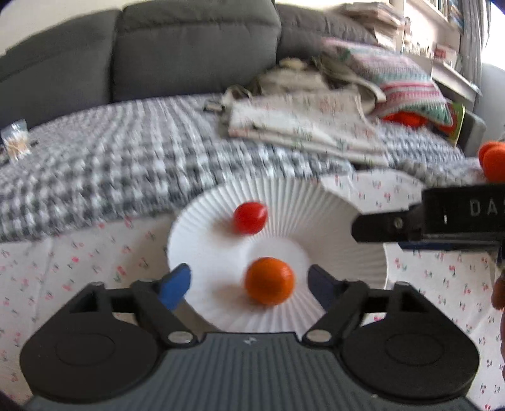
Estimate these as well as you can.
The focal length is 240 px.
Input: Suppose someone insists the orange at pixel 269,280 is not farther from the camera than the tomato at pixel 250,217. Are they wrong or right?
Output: Right.
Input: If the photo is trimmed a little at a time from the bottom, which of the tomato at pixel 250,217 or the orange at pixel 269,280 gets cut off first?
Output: The orange.
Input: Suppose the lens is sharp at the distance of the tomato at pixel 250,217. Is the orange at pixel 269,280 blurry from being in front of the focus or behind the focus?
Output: In front of the focus.
